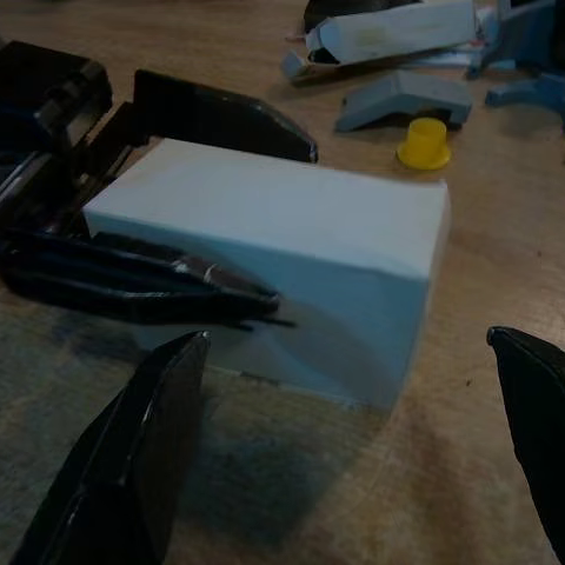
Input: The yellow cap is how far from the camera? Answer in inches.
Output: That's 9.9 in.
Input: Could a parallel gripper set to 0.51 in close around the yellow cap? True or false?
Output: false
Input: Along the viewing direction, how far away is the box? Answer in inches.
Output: Approximately 4.8 in.
